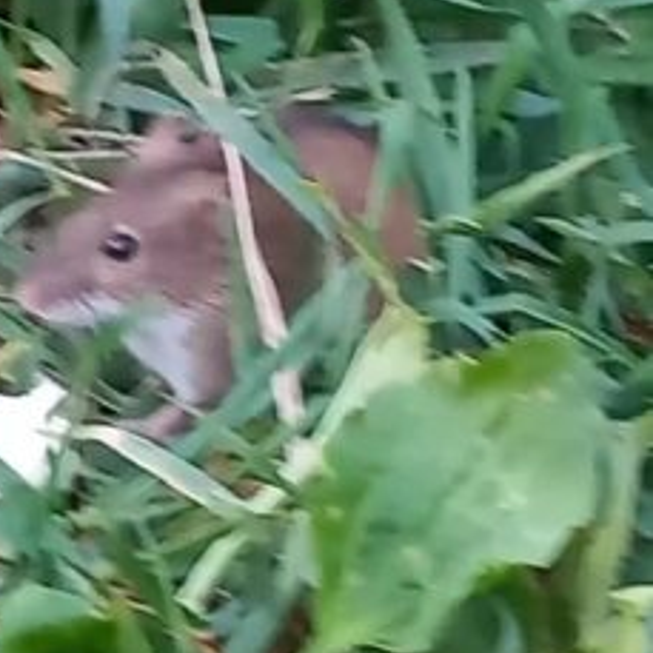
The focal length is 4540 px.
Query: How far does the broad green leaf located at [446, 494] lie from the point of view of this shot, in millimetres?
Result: That's 755 millimetres.
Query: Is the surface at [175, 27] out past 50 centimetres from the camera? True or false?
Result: True
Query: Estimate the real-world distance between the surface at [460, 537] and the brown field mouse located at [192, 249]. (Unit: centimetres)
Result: Roughly 16.6 centimetres in a straight line.
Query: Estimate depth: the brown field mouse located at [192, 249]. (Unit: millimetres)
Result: Depth: 908 millimetres.
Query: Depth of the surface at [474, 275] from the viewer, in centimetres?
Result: The camera is 88.4 centimetres from the surface at [474, 275].
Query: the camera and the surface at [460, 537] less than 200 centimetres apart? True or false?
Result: True
